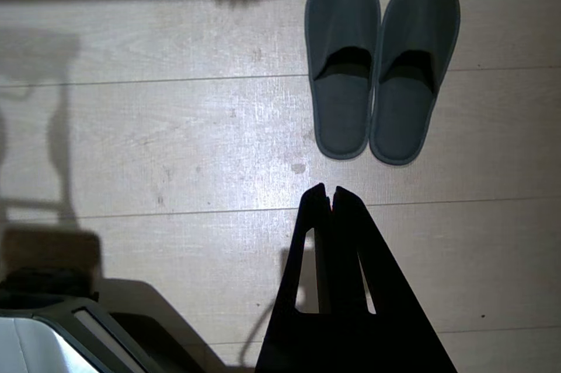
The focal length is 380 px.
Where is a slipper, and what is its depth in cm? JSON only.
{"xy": [422, 21], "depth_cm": 50.2}
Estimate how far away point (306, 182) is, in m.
0.561
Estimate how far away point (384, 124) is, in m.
0.549
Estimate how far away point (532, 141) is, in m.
0.566
